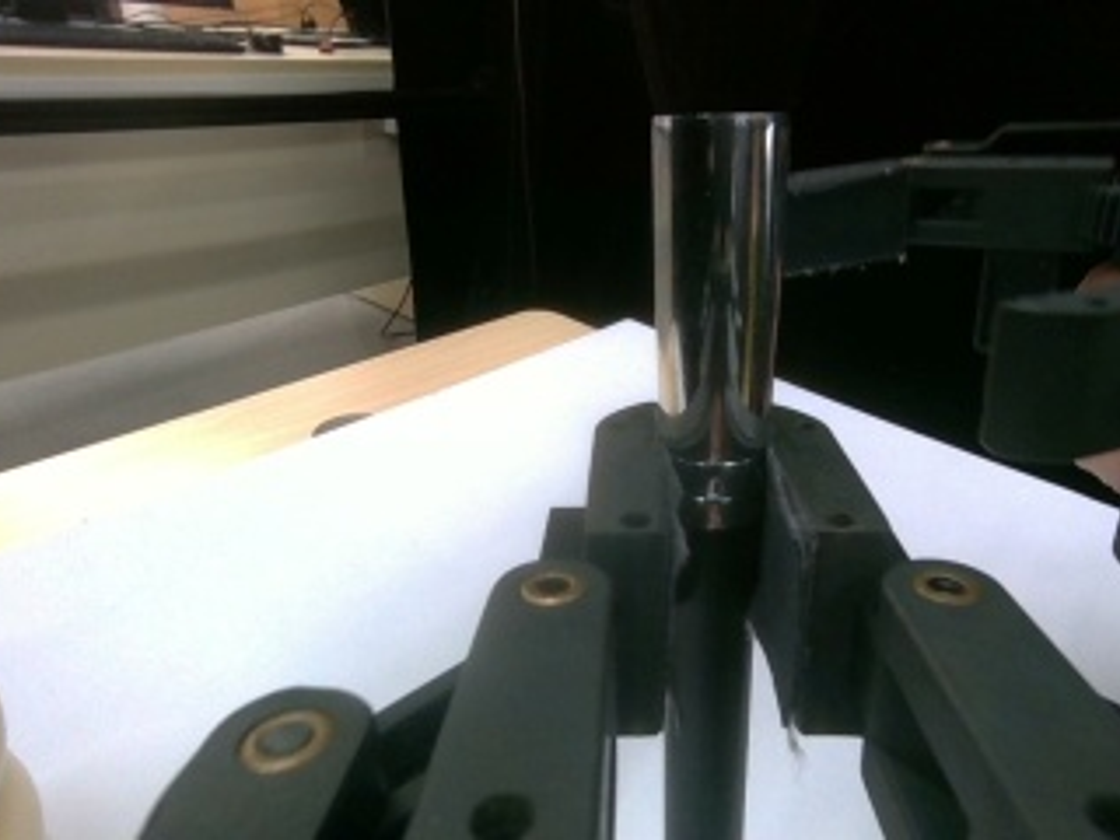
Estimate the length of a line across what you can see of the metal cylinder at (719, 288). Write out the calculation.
Actual size: about 4.1 cm
Opposite edges: (719, 113), (719, 526)
Apparent size = 526 - 113 = 413 px
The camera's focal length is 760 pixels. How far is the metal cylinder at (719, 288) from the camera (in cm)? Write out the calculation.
Depth = focal length * actual size / apparent size = 760 * 4.1 / 413 = 7.5 cm
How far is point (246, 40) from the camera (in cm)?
147.4
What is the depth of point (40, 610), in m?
0.30
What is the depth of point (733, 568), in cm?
8.5
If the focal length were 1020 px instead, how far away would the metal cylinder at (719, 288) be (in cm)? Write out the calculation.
Depth = focal length * actual size / apparent size = 1020 * 4.1 / 413 = 10.1 cm
